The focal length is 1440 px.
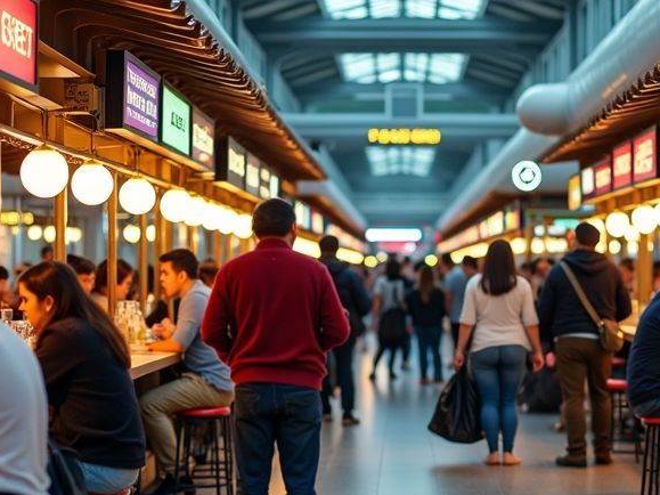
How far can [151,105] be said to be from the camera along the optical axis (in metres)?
9.00

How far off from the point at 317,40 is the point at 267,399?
63.1 feet

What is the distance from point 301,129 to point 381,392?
33.5 feet

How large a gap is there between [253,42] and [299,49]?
1.56 metres

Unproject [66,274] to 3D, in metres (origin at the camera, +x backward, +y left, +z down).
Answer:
(-5.53, 1.00, 0.10)

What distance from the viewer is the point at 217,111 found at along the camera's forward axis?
12.1 m

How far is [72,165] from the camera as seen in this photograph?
30.0 ft

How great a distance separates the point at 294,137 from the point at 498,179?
9.22 meters

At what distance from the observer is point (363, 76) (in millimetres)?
34056

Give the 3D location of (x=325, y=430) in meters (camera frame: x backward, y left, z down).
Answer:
(-12.77, 0.04, 1.63)

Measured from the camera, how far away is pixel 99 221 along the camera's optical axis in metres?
24.0

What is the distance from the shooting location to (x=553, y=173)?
70.2ft

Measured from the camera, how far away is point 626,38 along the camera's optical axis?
12.2 m

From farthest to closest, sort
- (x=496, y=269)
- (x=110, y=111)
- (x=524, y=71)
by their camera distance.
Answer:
(x=524, y=71)
(x=496, y=269)
(x=110, y=111)

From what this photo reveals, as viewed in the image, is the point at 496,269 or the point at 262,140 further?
the point at 262,140

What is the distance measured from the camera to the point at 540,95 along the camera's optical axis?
56.8ft

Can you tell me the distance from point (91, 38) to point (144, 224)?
13.2 feet

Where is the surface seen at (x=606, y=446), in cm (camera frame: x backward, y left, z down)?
(-1033, -201, 145)

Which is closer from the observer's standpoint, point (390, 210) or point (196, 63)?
point (196, 63)

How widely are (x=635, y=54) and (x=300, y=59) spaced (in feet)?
61.3

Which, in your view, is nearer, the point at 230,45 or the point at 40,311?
the point at 40,311

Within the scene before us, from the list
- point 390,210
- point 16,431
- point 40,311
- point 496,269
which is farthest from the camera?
point 390,210

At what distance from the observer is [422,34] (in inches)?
920
